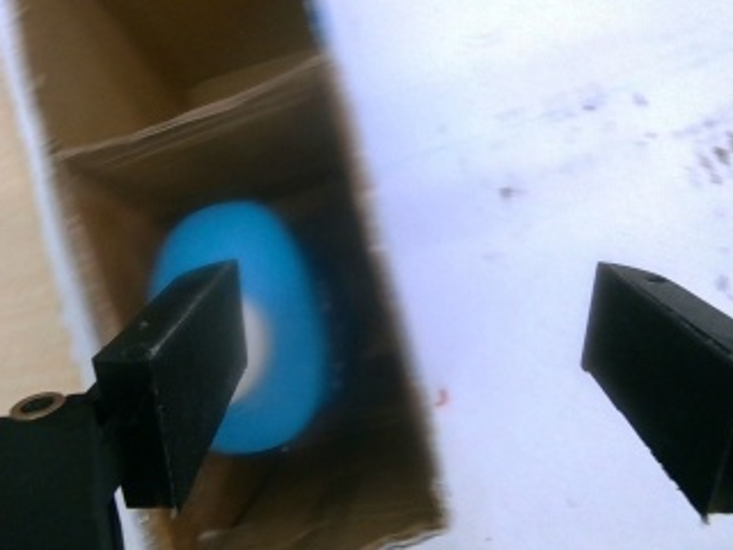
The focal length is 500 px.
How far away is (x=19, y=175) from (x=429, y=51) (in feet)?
0.98

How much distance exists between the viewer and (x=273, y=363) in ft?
0.50

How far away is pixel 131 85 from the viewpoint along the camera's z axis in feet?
0.80

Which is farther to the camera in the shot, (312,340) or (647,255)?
(647,255)

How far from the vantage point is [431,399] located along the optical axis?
0.31 m

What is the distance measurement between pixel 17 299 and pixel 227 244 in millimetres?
274

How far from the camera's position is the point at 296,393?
156mm

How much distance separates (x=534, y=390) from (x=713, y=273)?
0.432 feet

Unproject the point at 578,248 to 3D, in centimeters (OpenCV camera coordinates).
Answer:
(13.3, -1.7, 31.1)

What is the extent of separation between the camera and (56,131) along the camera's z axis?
0.17m

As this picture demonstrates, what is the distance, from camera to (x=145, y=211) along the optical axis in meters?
0.21

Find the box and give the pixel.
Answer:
[156,127]

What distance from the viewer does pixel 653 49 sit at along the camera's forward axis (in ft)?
1.03

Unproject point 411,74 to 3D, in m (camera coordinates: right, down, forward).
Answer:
(0.029, -0.131, 0.323)

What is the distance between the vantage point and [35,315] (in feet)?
1.13

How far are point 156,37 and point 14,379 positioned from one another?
0.830 ft

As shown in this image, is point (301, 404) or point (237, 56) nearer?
point (301, 404)
